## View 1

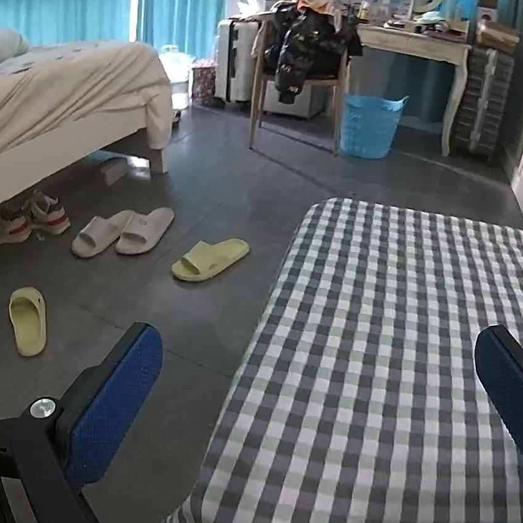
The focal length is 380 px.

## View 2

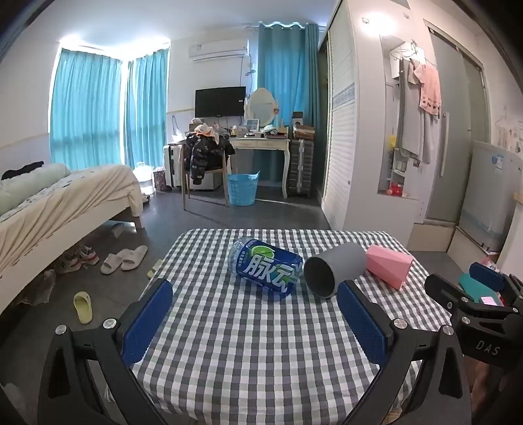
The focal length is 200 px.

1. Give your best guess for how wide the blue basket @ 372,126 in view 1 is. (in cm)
32
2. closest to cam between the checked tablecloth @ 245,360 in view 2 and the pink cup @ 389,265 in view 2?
checked tablecloth
